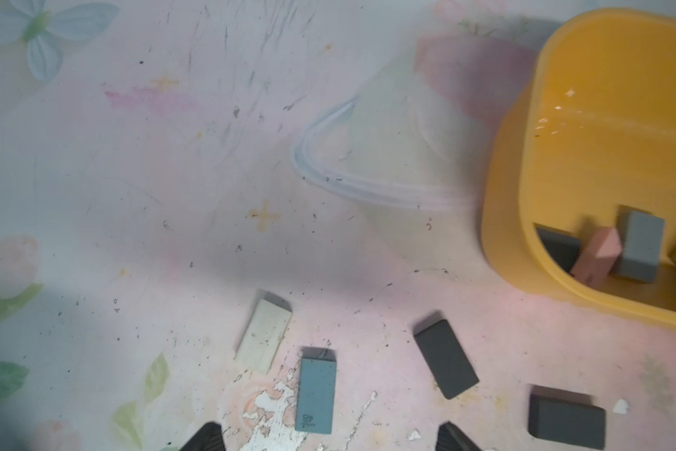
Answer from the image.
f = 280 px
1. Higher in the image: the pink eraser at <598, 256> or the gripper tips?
the pink eraser at <598, 256>
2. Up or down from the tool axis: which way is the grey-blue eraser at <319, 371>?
down
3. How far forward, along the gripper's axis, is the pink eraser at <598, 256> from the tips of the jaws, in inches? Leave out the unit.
4.2
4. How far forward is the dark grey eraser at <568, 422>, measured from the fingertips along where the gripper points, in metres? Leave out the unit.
0.058
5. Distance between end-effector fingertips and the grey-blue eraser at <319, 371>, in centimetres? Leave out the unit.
9.9
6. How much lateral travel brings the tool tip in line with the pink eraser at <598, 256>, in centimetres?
right by 17.7
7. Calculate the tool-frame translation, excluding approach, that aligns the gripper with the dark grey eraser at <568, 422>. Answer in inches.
right by 6.1 / down by 3.4
